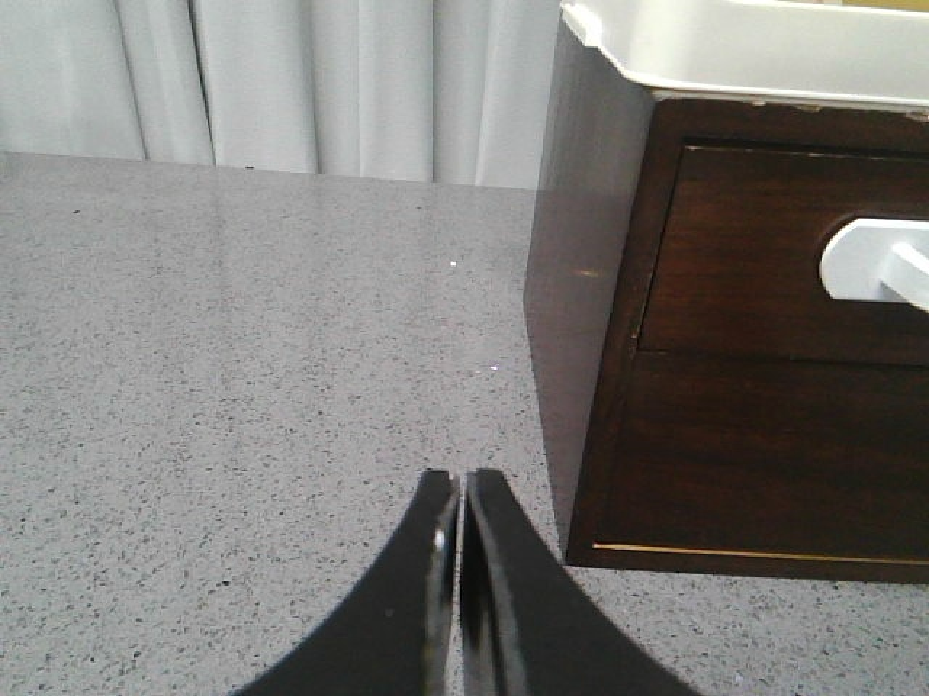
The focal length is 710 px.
left or right of the gripper, the drawer at [756, 213]?
right
Depth estimate for the drawer at [756, 213], please. (in cm)
24.2 cm
